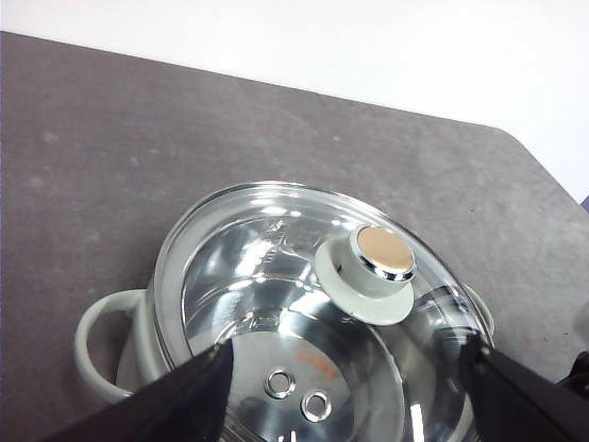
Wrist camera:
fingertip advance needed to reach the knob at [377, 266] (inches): 5.7
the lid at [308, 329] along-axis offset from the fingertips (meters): 0.248
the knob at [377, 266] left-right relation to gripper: right
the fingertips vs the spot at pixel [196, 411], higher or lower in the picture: higher
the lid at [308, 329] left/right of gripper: left
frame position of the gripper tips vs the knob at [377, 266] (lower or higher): lower
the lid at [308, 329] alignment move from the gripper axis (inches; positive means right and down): -1.3, 5.2
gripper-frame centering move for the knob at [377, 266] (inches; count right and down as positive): 0.7, 1.2
